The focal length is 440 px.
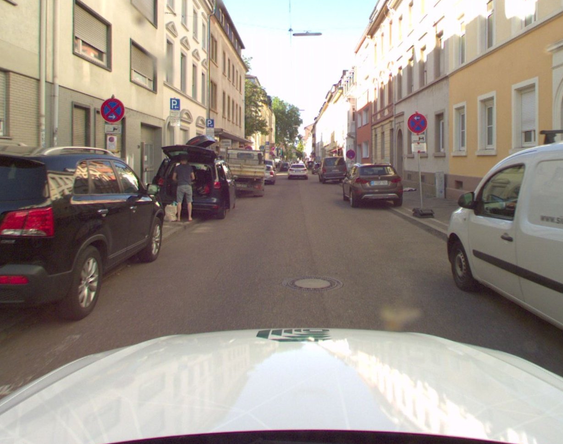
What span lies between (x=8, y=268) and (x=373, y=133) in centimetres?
3207

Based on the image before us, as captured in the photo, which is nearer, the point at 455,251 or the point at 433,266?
the point at 455,251

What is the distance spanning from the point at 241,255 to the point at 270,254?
1.58 feet

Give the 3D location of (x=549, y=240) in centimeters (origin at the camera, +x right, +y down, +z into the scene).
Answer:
(214, 13, 358)

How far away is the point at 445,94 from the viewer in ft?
57.0

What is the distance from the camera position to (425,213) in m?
12.4

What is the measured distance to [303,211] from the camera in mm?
13838

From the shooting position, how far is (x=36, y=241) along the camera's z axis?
3892 mm

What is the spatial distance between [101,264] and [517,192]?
430cm

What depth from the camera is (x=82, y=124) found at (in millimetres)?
12361

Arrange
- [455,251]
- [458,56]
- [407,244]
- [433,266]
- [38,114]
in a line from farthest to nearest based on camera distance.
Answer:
1. [458,56]
2. [38,114]
3. [407,244]
4. [433,266]
5. [455,251]

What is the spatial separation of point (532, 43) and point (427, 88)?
8964mm

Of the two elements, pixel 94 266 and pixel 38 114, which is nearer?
pixel 94 266

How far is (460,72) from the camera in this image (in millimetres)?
15672

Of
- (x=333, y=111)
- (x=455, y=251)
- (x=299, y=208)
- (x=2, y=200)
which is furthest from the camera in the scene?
(x=333, y=111)

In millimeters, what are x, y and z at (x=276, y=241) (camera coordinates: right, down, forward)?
(-93, 343, 8756)

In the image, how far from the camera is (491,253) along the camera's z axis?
4.63 m

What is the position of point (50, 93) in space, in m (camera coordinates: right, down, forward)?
(-5.53, -3.06, 10.41)

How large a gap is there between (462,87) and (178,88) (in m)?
13.6

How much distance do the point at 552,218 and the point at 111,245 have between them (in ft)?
14.6

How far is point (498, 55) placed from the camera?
41.4 ft

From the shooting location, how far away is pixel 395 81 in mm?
25782

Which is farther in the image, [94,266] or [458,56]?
[458,56]
